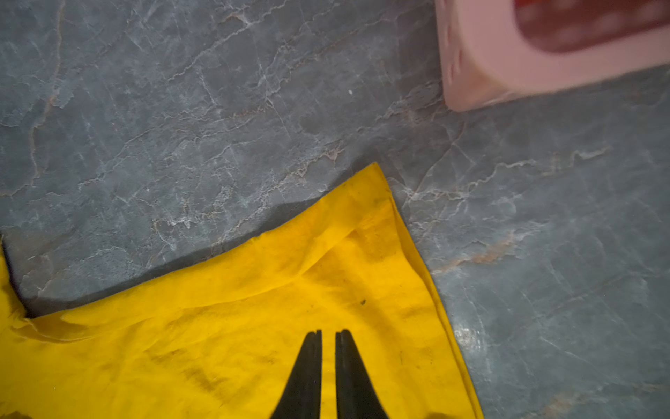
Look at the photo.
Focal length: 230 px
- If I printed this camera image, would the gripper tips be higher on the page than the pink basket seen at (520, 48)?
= no
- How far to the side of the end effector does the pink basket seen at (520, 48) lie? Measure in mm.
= 42 to the right
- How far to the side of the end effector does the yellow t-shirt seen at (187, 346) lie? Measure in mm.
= 123 to the left
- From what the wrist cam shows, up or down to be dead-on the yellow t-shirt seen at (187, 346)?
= down
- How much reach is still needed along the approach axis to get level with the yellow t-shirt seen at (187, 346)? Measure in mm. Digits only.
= 68
